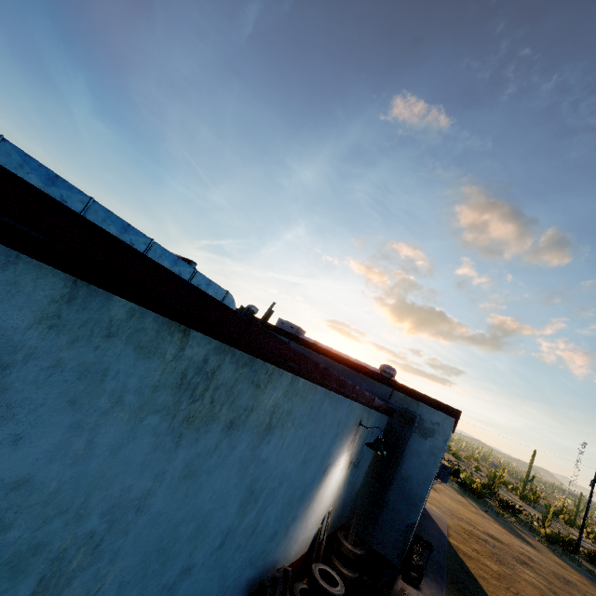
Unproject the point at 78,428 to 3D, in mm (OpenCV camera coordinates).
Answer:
(-1245, 743, 1691)

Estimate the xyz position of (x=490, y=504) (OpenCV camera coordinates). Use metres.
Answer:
(21.38, 22.93, 33.12)

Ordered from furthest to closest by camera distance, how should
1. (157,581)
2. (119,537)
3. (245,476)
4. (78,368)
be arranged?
(245,476), (157,581), (119,537), (78,368)

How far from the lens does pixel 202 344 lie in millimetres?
2242

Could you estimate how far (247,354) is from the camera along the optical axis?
8.87 feet

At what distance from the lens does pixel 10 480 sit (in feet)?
4.91

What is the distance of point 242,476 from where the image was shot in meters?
3.26

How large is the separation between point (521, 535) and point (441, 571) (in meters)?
24.2

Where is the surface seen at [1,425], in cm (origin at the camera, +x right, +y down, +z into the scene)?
(-139, 60, 140)

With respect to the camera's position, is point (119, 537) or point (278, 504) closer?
point (119, 537)

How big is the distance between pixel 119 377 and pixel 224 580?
11.6 feet

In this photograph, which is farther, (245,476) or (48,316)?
(245,476)

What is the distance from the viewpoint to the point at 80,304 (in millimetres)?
1515

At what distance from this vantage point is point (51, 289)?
4.59 ft

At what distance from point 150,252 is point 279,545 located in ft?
17.0

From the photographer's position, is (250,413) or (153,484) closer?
(153,484)

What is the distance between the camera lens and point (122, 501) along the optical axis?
208cm

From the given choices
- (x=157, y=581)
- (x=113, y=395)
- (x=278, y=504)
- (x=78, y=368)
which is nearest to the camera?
(x=78, y=368)

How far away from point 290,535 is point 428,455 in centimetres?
495

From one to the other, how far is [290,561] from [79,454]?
218 inches

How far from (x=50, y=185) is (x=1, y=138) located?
1.91ft

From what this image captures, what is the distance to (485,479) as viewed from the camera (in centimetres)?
6731

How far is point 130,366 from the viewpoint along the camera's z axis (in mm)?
1833
